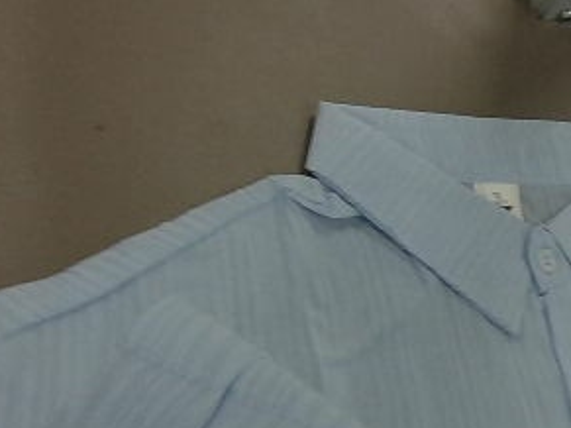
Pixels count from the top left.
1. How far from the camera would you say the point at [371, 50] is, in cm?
About 45.3 cm
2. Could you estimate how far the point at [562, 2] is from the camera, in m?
About 0.496 m
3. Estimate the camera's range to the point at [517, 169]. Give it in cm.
About 44.7 cm
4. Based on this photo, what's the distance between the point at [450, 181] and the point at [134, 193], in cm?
About 14.6 cm
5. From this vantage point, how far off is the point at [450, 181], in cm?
About 42.3 cm
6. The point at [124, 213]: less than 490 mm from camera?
Yep
